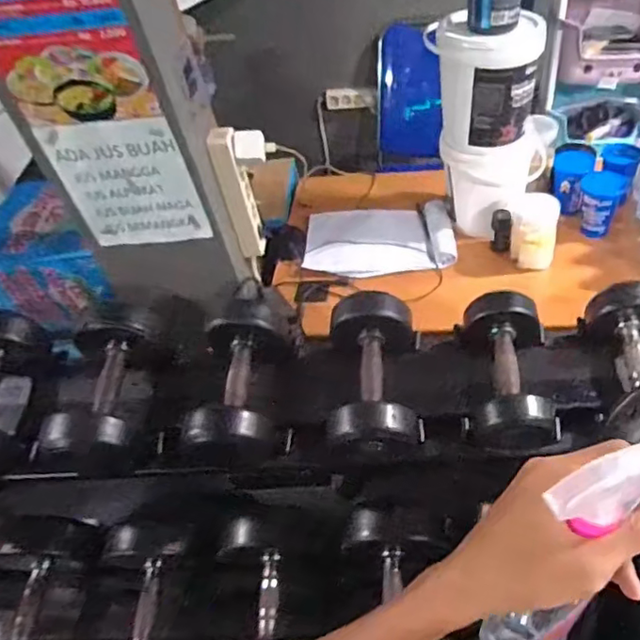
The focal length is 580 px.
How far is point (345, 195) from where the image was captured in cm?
152.3

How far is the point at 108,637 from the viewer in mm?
1145

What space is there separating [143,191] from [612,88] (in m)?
1.834

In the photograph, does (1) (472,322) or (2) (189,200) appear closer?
(1) (472,322)

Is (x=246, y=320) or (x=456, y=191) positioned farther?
(x=456, y=191)

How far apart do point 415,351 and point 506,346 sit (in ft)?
0.560

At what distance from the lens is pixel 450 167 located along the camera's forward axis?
1.244 metres

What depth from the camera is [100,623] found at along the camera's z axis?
1.137 meters

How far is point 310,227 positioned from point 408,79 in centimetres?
153.7

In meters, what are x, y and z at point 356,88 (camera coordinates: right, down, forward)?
(0.166, -0.909, 2.393)

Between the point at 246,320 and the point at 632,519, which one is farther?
the point at 246,320

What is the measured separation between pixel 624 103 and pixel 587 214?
1284 millimetres

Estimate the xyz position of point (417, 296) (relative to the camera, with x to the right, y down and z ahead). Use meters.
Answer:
(0.215, -0.046, 1.224)

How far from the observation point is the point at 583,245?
1.228m

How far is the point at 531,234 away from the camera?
1.143 metres

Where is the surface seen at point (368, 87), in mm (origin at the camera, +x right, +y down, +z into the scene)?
(217, -926, 2419)

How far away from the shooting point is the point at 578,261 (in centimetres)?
120.4

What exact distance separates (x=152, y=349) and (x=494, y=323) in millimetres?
594

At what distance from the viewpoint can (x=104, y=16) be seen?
0.894 m

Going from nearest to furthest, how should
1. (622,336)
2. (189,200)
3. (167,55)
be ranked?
(622,336) → (167,55) → (189,200)

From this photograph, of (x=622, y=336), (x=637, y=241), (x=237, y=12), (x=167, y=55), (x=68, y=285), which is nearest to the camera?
(x=622, y=336)

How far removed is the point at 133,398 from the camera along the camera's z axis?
1058mm

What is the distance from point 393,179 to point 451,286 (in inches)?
18.26
